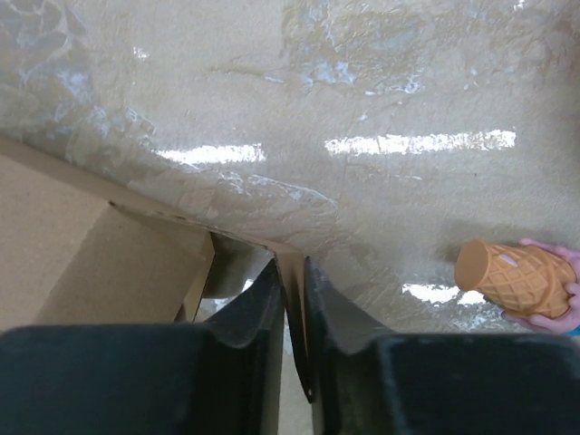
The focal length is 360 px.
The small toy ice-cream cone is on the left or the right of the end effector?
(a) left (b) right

(b)

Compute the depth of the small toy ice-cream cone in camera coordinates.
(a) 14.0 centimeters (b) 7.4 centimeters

(a)

